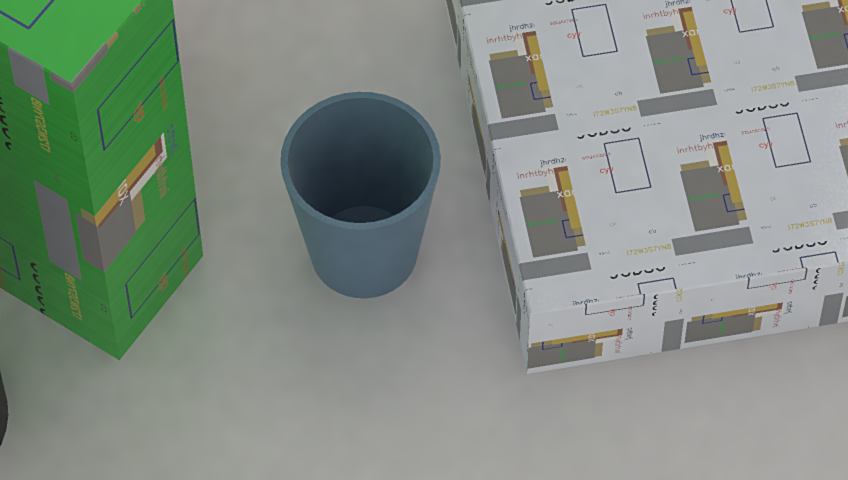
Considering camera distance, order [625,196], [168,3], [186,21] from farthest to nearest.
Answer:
[186,21], [625,196], [168,3]

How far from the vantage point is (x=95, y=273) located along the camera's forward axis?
1409 mm

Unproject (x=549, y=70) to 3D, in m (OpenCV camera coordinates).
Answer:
(0.053, -0.071, 1.477)

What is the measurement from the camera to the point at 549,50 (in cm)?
148.2

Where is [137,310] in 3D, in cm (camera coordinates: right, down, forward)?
(-11.9, 2.9, 145.8)

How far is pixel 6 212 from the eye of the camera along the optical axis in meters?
1.42

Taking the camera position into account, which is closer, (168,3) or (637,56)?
(168,3)

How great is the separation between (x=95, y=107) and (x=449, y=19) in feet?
0.92

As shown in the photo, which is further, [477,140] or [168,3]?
[477,140]

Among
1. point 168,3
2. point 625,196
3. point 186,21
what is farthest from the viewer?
point 186,21

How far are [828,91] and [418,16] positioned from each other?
0.20 metres

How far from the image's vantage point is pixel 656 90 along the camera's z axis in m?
1.47

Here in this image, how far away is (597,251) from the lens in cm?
143.4

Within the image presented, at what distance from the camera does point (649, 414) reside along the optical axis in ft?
4.78

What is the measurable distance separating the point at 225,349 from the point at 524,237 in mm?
138

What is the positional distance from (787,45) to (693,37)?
0.04 metres

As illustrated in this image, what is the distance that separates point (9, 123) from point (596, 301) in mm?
252

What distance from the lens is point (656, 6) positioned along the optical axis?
1492mm

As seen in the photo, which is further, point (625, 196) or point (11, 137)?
point (625, 196)

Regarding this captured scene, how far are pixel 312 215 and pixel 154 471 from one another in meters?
0.13

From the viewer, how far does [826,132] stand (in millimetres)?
1461

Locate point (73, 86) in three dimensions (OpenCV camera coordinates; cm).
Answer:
(-12.8, -5.6, 128.2)

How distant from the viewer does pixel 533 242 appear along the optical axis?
1.44 m
